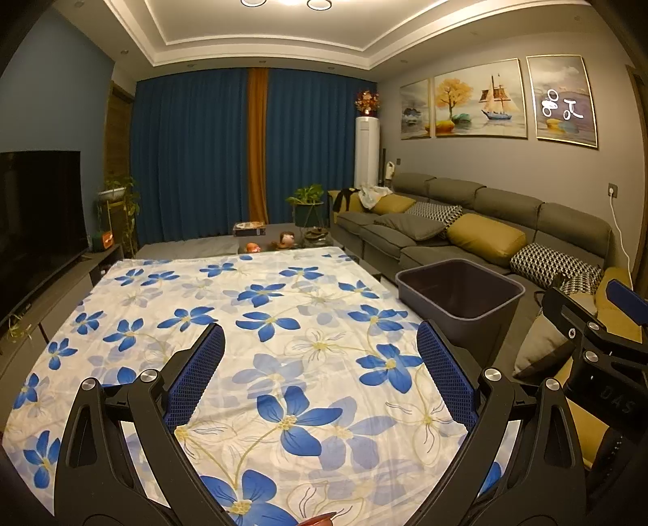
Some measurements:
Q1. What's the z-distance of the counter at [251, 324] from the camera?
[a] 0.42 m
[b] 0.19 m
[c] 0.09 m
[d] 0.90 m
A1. [a] 0.42 m

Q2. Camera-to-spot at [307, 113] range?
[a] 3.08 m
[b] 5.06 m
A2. [a] 3.08 m

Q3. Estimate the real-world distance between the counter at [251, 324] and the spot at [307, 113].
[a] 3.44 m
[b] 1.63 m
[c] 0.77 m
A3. [a] 3.44 m

